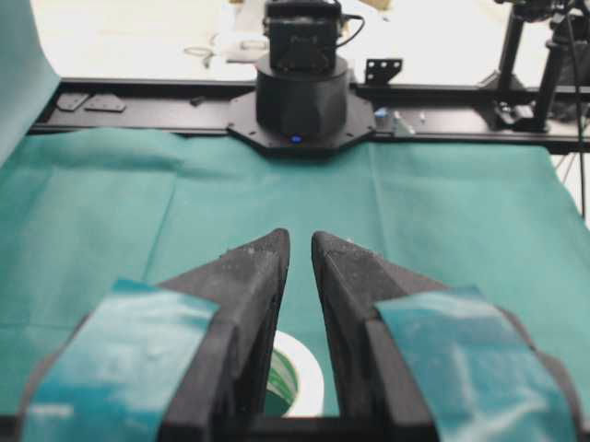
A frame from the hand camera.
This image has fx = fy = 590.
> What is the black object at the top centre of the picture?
It is the round base of a machine, likely a robot arm.
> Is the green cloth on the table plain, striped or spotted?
Plain
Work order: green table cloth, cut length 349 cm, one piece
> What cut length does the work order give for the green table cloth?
349 cm
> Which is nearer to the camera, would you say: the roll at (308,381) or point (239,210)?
roll at (308,381)
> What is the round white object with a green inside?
It looks like a roll of tape.
